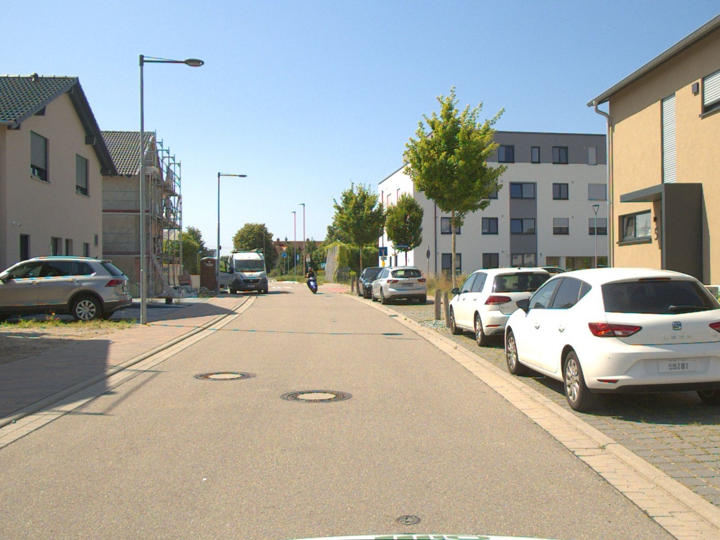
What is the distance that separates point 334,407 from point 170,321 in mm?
12890

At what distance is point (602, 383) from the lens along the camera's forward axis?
7232 millimetres

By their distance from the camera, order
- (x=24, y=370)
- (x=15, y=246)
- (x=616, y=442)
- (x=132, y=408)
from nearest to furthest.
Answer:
(x=616, y=442) → (x=132, y=408) → (x=24, y=370) → (x=15, y=246)

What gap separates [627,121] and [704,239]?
218 inches

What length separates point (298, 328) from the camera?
1848cm

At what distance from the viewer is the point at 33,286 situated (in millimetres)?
18844

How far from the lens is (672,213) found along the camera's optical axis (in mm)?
16553

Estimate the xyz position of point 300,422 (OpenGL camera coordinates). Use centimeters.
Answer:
(-59, -144, -725)

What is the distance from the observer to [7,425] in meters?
6.97

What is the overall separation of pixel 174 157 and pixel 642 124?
32.2 metres

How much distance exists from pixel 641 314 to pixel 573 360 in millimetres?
839

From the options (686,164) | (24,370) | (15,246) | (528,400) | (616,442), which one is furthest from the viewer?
(15,246)

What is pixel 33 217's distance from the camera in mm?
23239

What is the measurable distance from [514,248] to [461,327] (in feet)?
152

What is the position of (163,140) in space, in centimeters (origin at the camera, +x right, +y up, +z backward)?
(-1076, 676, -4039)

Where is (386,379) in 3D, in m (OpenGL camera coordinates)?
(0.37, -1.44, -9.98)

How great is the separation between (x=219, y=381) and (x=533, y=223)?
54033 mm

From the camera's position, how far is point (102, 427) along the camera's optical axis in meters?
7.04

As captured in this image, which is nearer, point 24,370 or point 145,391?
point 145,391

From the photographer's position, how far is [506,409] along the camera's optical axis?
792cm

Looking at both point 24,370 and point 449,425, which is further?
point 24,370

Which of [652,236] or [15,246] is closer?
[652,236]

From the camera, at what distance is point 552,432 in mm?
6888
